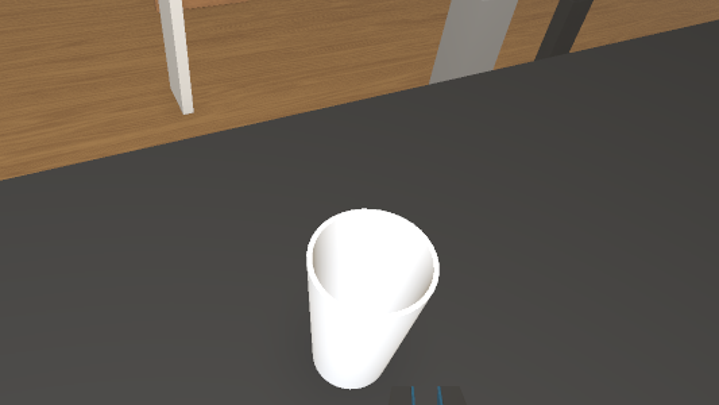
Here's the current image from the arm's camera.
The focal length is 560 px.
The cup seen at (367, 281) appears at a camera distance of 38 cm.
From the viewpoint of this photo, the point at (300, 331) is 40 cm away.
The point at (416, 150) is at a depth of 55 cm.
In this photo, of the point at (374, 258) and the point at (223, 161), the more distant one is the point at (223, 161).
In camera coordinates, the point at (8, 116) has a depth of 177 cm.
